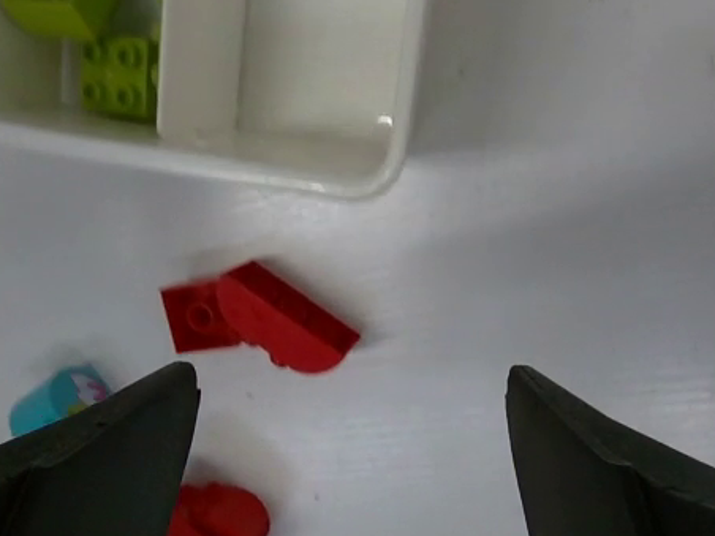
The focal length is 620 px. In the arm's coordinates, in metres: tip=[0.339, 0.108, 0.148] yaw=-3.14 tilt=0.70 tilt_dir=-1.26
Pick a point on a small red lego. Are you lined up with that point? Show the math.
Small red lego: pixel (249, 307)
Where the gripper would land if it went straight down: (436, 282)
Error right in the picture ≈ -0.074 m
Error up in the picture ≈ -0.009 m
Picture right, in the arm's axes = (cos(yaw), sin(yaw)) = (cos(-3.14), sin(-3.14)) = (-1.000, -0.002)
Picture up, in the arm's axes = (-sin(yaw), cos(yaw)) = (0.002, -1.000)
Move = error right · picture right + error up · picture up = -0.074 · (-1.000, -0.002) + (-0.009) · (0.002, -1.000) = (0.074, 0.009) m
New position = tip + move = (0.339, 0.108) + (0.074, 0.009) = (0.413, 0.117) m
Length of the move = √(0.074² + 0.009²) = 0.075 m
Lined up (within 0.02 m)? 0.075 ≥ 0.02, so no
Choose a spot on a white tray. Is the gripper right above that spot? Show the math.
White tray: pixel (293, 22)
Where the gripper would land if it went straight down: (436, 282)
Error right in the picture ≈ -0.062 m
Error up in the picture ≈ 0.109 m
Picture right, in the arm's axes = (cos(yaw), sin(yaw)) = (cos(-3.14), sin(-3.14)) = (-1.000, -0.002)
Picture up, in the arm's axes = (-sin(yaw), cos(yaw)) = (0.002, -1.000)
Move = error right · picture right + error up · picture up = -0.062 · (-1.000, -0.002) + 0.109 · (0.002, -1.000) = (0.062, -0.109) m
New position = tip + move = (0.339, 0.108) + (0.062, -0.109) = (0.401, -0.001) m
Length of the move = √(0.062² + (-0.109)²) = 0.125 m
Lined up (within 0.02 m)? 0.125 ≥ 0.02, so no
